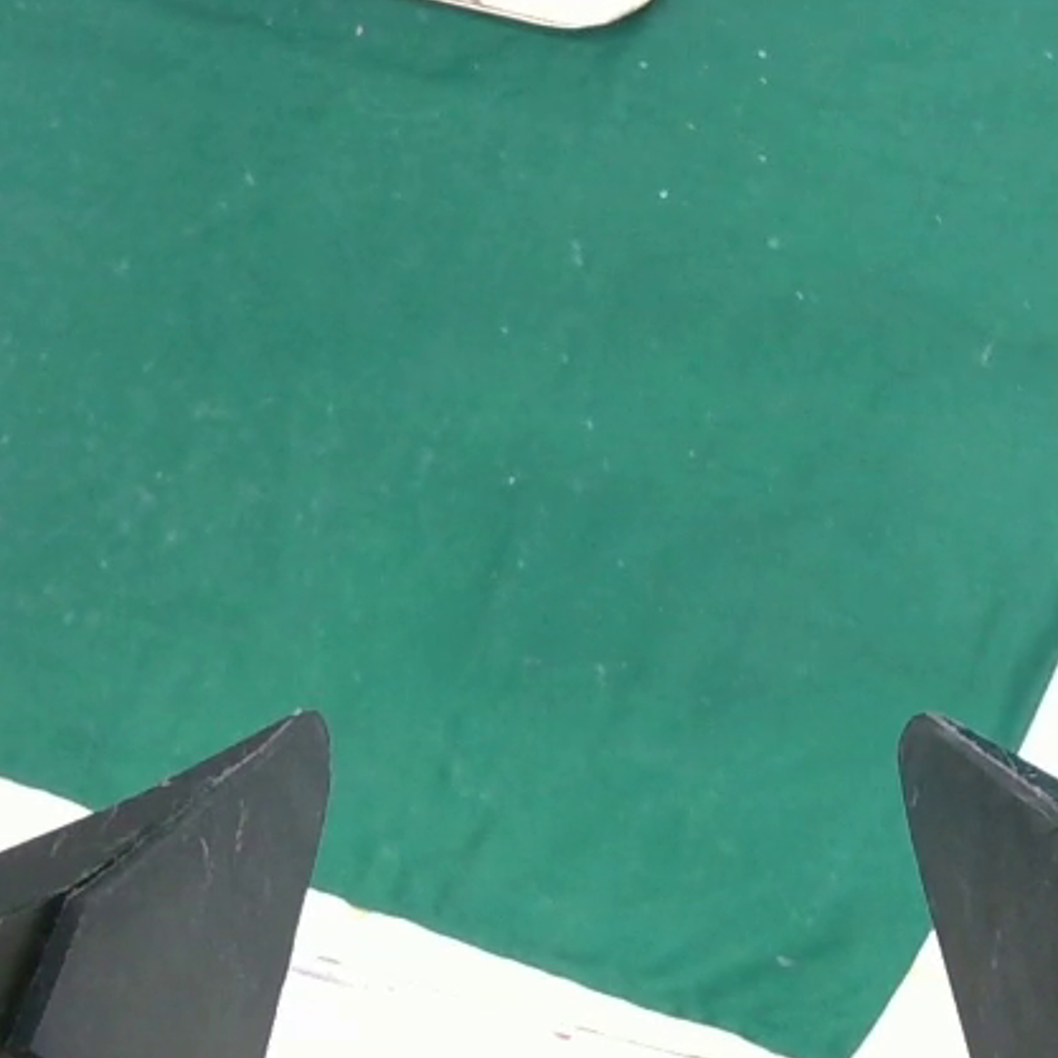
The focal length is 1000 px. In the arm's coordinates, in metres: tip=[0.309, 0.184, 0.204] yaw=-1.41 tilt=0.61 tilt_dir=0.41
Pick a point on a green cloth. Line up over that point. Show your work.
Green cloth: pixel (655, 404)
Spot straight below the gripper: (716, 504)
Gap right in the picture ≈ -0.020 m
Gap up in the picture ≈ 0.032 m
Picture right, in the arm's axes = (cos(yaw), sin(yaw)) = (cos(-1.41), sin(-1.41)) = (0.160, -0.987)
Picture up, in the arm's axes = (-sin(yaw), cos(yaw)) = (0.987, 0.160)
Move = gap right * picture right + gap up * picture up = -0.020 * (0.160, -0.987) + 0.032 * (0.987, 0.160) = (0.028, 0.025) m
New position = tip + move = (0.309, 0.184) + (0.028, 0.025) = (0.337, 0.209) m
Length of the move = sqrt(0.028^2 + 0.025^2) = 0.038 m
Lined up before moving (within 0.02 m)? 0.038 >= 0.02, so no
